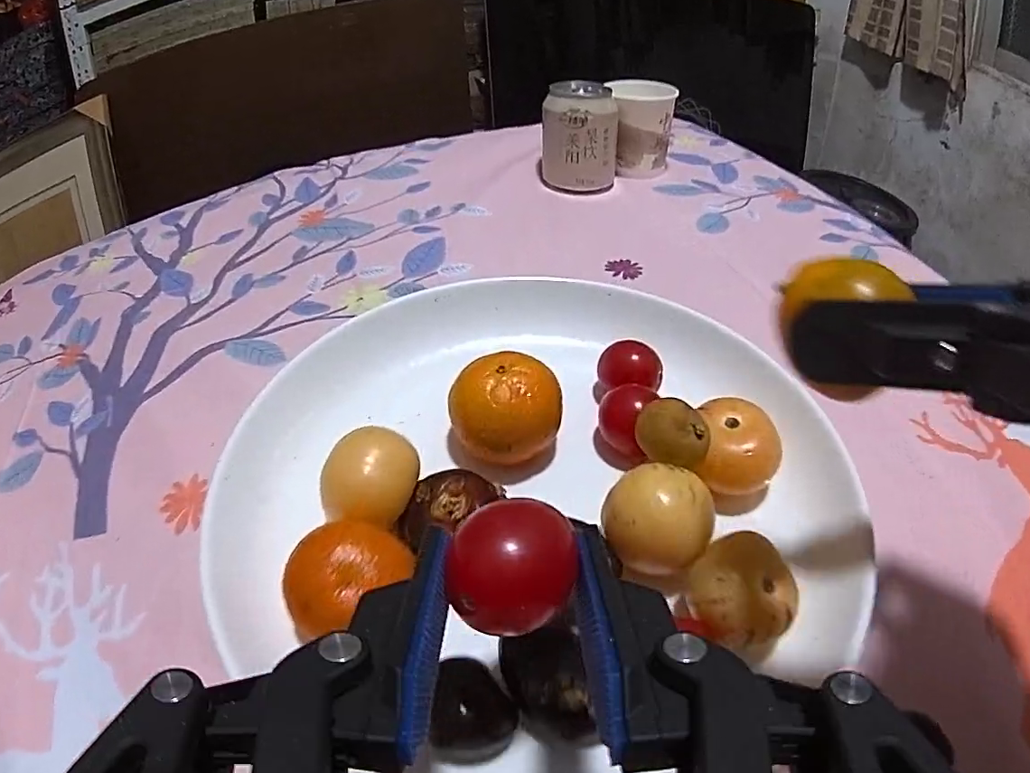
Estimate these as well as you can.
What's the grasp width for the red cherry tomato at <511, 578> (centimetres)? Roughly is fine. 3 centimetres
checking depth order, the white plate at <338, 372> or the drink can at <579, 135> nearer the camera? the white plate
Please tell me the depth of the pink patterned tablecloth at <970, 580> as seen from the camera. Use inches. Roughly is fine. 7 inches
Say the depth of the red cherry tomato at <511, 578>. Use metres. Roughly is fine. 0.10 metres
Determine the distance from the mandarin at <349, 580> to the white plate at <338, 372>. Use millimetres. 122 millimetres
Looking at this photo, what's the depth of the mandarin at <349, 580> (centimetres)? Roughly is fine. 16 centimetres
